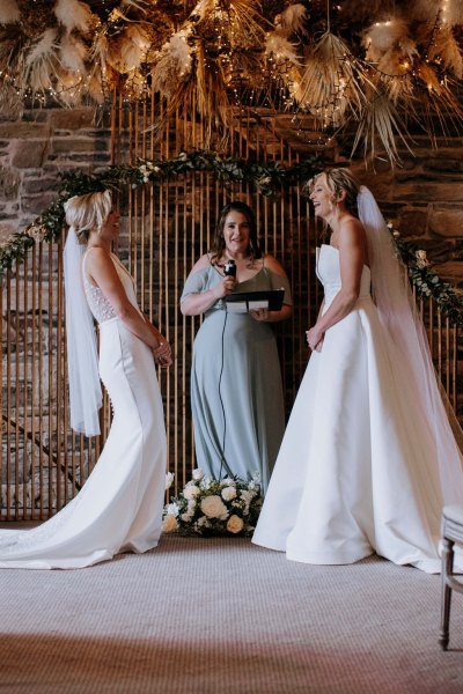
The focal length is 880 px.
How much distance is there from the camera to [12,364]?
20.0 ft

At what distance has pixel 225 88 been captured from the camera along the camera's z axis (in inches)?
218

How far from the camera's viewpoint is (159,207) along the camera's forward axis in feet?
19.6

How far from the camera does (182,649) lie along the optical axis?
2.88 metres

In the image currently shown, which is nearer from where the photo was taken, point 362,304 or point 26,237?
point 362,304

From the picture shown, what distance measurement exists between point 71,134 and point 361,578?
3.78 metres

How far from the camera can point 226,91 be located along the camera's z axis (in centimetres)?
559

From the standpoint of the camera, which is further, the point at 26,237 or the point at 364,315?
the point at 26,237

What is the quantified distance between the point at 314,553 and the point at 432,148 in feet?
10.7

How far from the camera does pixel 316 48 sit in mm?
5336

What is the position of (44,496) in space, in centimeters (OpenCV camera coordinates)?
(-128, 103, 602)

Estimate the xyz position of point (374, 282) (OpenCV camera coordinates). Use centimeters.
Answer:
(78, -35, 479)

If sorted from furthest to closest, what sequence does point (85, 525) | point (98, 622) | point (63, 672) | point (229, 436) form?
point (229, 436)
point (85, 525)
point (98, 622)
point (63, 672)

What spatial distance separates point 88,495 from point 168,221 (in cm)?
215

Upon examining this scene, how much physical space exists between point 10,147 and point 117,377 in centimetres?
238

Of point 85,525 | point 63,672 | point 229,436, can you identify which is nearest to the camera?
point 63,672

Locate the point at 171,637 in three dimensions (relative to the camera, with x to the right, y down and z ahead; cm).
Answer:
(-21, 100, 302)

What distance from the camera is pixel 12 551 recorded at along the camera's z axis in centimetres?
424

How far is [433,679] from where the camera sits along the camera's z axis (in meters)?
2.58

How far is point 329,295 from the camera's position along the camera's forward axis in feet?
15.9

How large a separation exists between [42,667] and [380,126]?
4130mm

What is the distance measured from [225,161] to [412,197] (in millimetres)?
1442

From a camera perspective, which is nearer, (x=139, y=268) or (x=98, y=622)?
(x=98, y=622)
